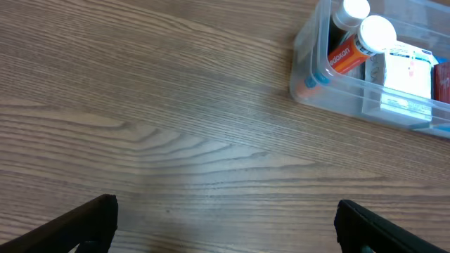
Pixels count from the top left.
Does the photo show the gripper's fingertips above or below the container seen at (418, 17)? Below.
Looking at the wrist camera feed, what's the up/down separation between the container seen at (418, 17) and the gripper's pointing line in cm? Up: 7.1 centimeters.
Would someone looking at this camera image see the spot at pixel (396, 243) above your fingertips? No.
